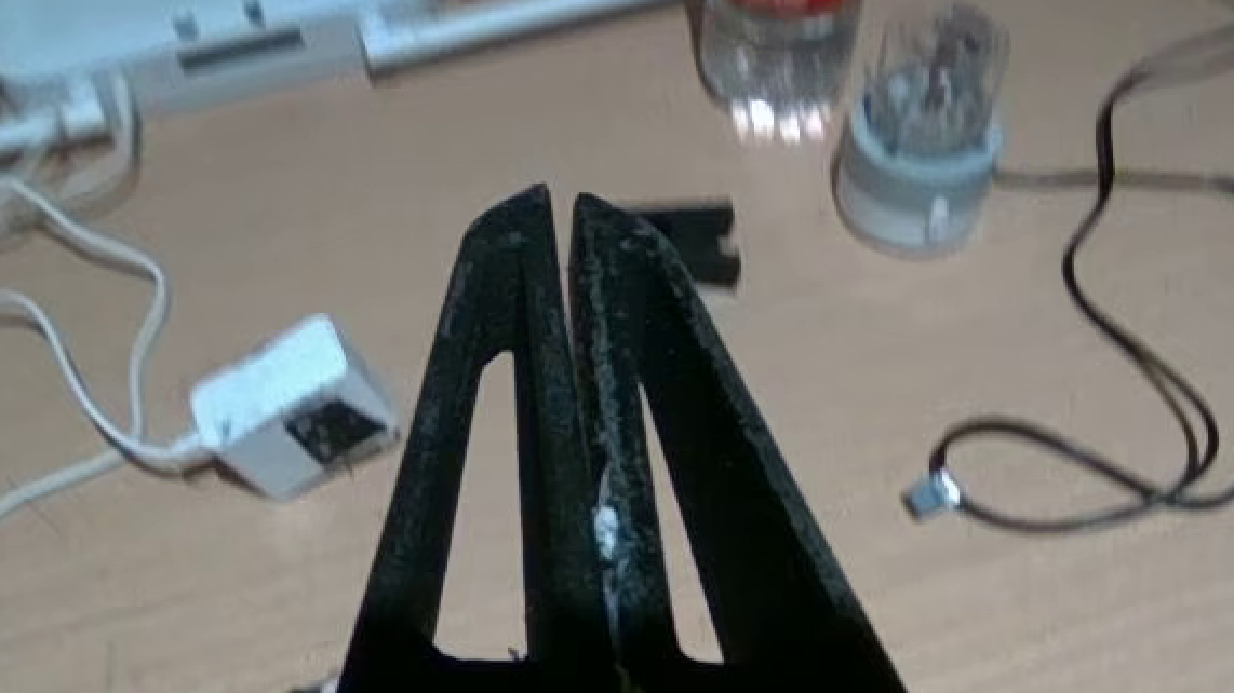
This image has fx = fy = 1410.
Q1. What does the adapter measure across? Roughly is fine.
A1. 0.06 metres

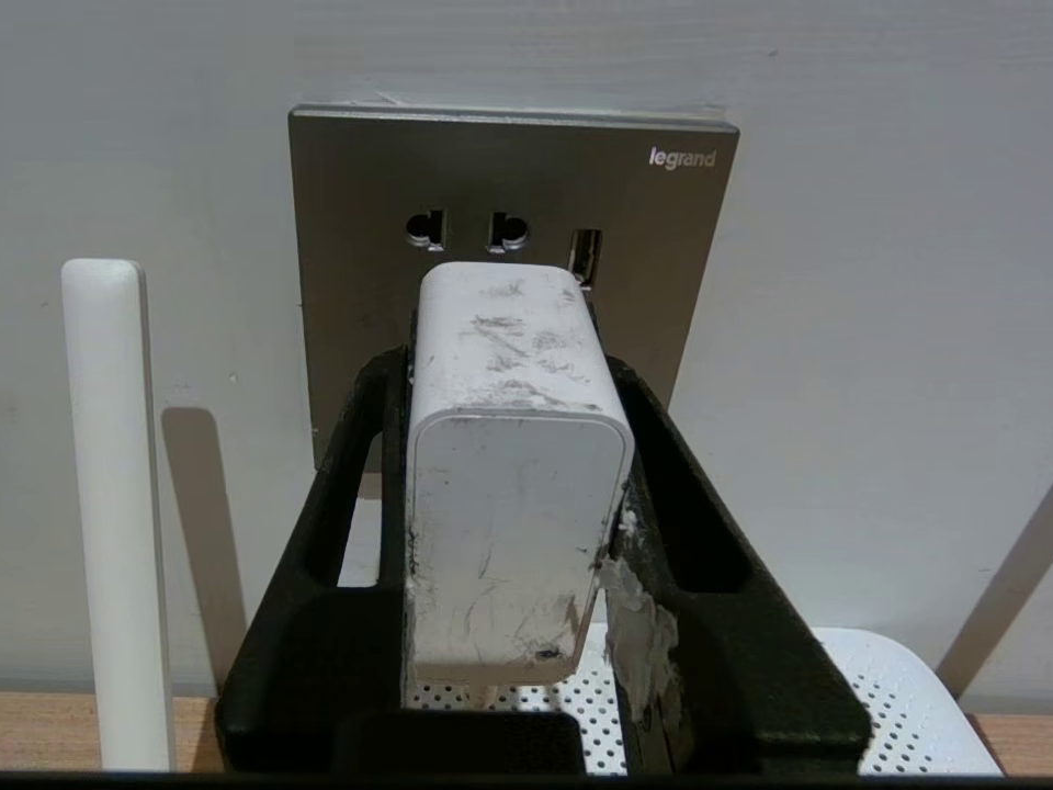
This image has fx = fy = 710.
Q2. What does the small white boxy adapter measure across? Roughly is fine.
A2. 0.03 metres

